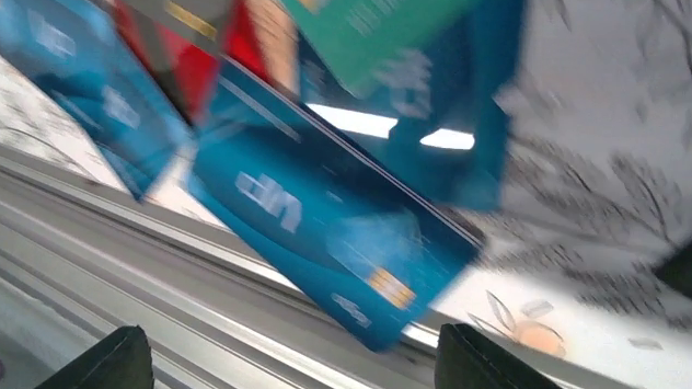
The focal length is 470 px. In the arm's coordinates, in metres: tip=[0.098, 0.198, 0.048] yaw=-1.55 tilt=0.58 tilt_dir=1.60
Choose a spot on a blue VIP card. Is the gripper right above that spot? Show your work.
Blue VIP card: pixel (370, 250)
Where the gripper would land: (387, 250)
Offset right in the image ≈ -0.005 m
Offset up in the image ≈ -0.002 m
Image right, in the arm's axes = (cos(yaw), sin(yaw)) = (cos(-1.55), sin(-1.55)) = (0.021, -1.000)
Image up, in the arm's axes = (-sin(yaw), cos(yaw)) = (1.000, 0.021)
Move = offset right · image right + offset up · image up = -0.005 · (0.021, -1.000) + (-0.002) · (1.000, 0.021) = (-0.002, 0.005) m
Target = tip + move = (0.098, 0.198) + (-0.002, 0.005) = (0.096, 0.203) m
Distance to move = √((-0.002)² + 0.005²) = 0.005 m
Lined up (within 0.02 m)? 0.005 < 0.02, so yes
